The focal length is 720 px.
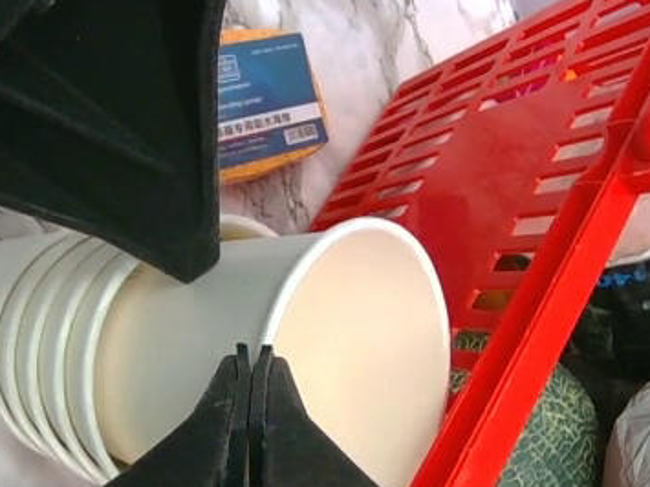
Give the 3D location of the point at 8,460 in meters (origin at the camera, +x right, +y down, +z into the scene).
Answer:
(-0.156, 0.107, 0.340)

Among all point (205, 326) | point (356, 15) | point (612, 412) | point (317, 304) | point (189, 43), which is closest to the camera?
point (189, 43)

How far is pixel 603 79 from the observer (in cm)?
27.5

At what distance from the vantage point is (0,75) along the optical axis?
0.121 metres

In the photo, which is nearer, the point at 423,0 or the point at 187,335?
the point at 187,335

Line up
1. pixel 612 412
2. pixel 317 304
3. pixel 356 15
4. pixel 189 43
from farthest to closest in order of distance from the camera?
pixel 356 15, pixel 612 412, pixel 317 304, pixel 189 43

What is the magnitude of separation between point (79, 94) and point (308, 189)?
302 mm

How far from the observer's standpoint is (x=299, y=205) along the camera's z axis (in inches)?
16.93

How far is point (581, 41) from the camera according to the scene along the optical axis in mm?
308

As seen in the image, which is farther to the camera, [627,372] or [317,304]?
[627,372]

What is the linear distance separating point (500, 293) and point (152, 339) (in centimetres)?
12.3

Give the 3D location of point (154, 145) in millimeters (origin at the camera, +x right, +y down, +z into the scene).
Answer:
(-35, -20, 146)

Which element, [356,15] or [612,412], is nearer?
[612,412]

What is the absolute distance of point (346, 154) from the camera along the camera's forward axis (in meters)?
0.449

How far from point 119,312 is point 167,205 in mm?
46

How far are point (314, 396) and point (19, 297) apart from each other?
0.096 meters

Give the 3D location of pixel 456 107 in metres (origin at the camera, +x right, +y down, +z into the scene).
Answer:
(0.064, -0.067, 0.362)

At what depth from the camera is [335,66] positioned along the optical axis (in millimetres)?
443

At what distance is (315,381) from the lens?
0.206 metres

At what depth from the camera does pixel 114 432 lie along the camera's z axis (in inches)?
7.11

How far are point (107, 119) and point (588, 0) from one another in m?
0.261

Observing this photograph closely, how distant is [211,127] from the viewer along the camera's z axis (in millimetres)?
145

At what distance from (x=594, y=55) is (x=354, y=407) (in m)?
0.178
